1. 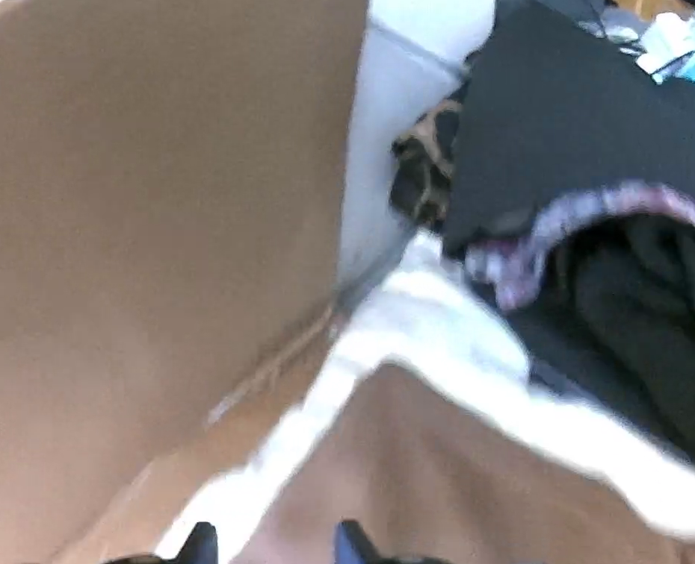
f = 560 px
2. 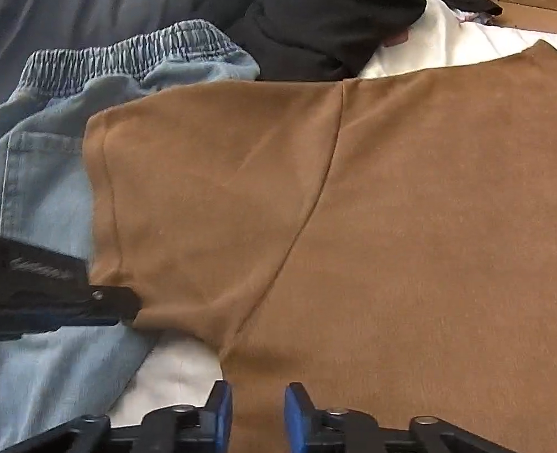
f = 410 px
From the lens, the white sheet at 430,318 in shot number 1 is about 26.0 centimetres away.
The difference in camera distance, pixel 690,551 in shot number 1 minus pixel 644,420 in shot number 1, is -3.8 centimetres.
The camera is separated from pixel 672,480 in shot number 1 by 17.9 centimetres.
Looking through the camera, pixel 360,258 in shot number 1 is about 28.0 centimetres away.
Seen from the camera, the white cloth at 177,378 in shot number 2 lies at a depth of 21.5 centimetres.
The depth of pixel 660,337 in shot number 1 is 17.5 centimetres.
